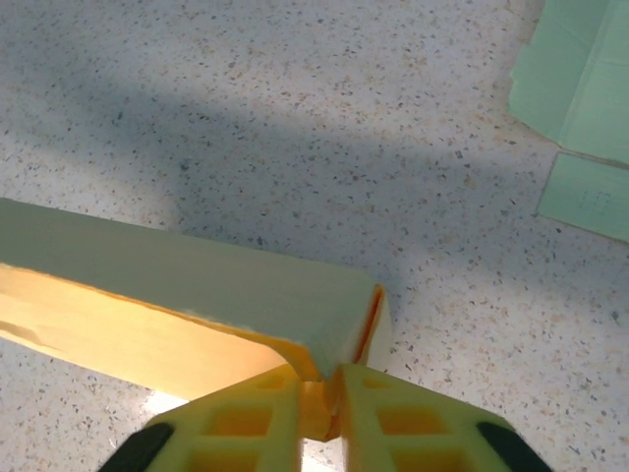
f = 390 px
Input: are the fingers sitting to the right of the pale green cardboard blank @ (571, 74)?
A. No
B. Yes
Output: A. No
Input: In the direction the gripper is pointing, would moving 30 cm take the fingertips beyond the pale green cardboard blank?
A. No
B. Yes
Output: B. Yes
Input: Approaching the pale green cardboard blank: gripper down or up in the image?
A. down
B. up
Output: B. up
